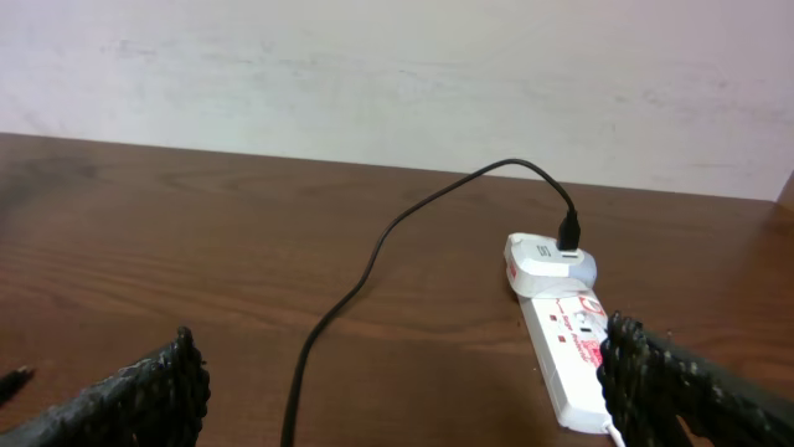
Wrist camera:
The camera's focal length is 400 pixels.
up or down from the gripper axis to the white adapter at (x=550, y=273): Down.
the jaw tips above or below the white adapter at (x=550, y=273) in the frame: Below.
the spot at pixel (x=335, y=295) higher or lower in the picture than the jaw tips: Higher.
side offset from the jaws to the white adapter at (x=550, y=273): 0.126 meters to the right.
